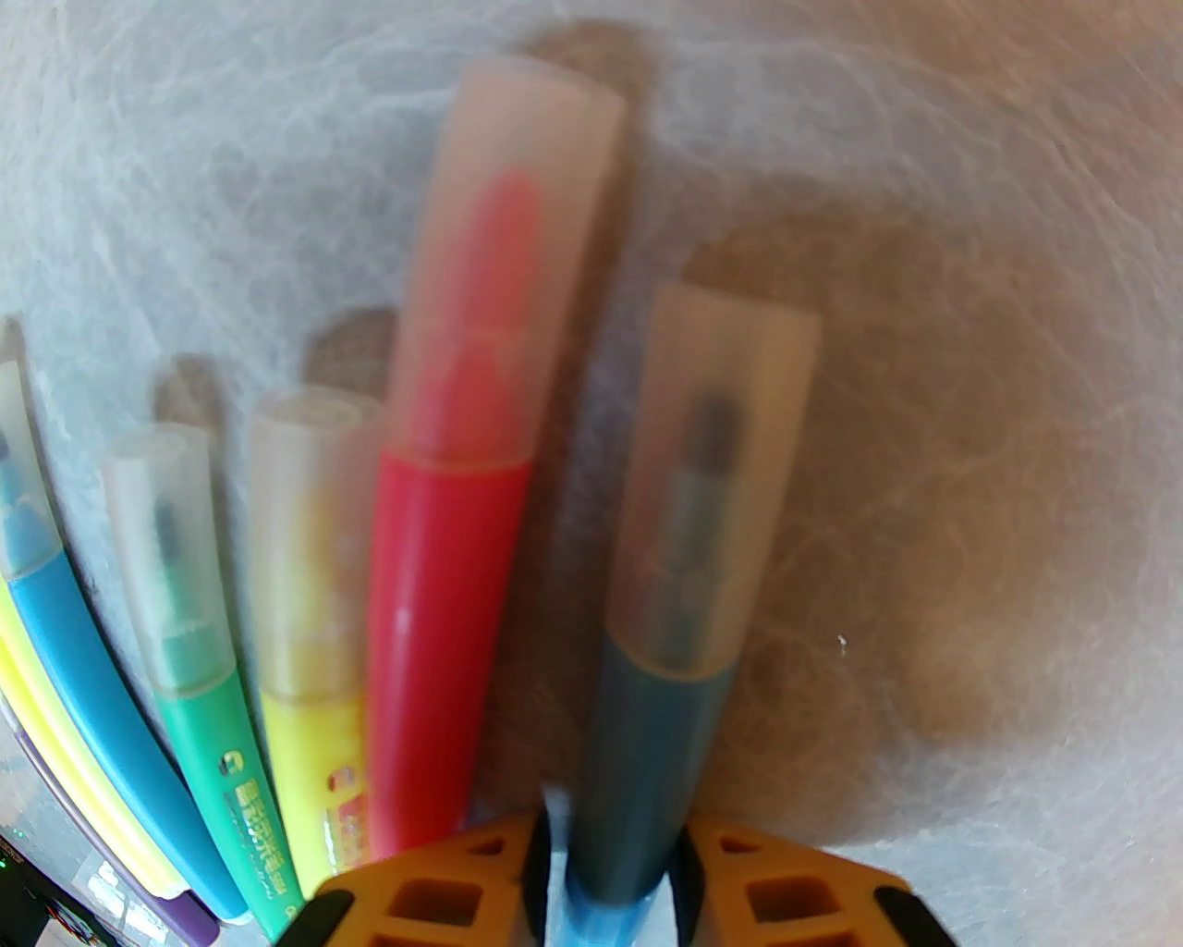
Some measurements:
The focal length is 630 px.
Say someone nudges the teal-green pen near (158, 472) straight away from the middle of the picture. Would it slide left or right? left
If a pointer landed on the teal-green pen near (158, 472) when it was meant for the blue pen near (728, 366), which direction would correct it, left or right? right
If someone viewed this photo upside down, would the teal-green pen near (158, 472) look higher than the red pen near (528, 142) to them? yes
